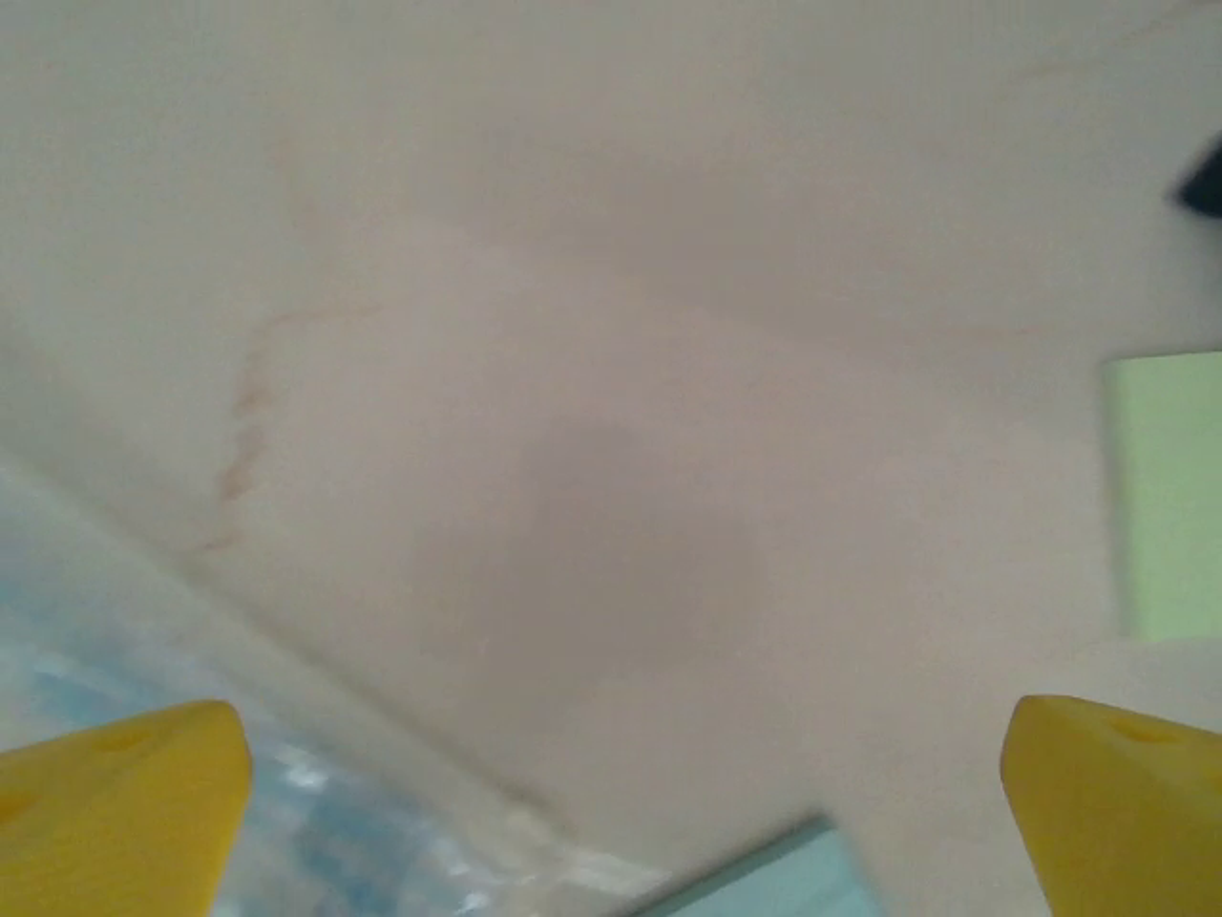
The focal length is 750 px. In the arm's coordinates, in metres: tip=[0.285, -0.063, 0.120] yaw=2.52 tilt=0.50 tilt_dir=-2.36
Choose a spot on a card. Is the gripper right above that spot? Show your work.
Card: pixel (1165, 495)
Where the gripper would land: (587, 605)
Gap right in the image ~ 0.159 m
Gap up in the image ~ 0.028 m
Image right, in the arm's axes = (cos(yaw), sin(yaw)) = (cos(2.52), sin(2.52)) = (-0.813, 0.582)
Image up, in the arm's axes = (-sin(yaw), cos(yaw)) = (-0.582, -0.813)
Move = gap right * image right + gap up * image up = 0.159 * (-0.813, 0.582) + 0.028 * (-0.582, -0.813) = (-0.146, 0.070) m
New position = tip + move = (0.285, -0.063) + (-0.146, 0.070) = (0.139, 0.007) m
Length of the move = sqrt((-0.146)**2 + 0.070**2) = 0.162 m
Lined up (within 0.02 m)? 0.162 >= 0.02, so no
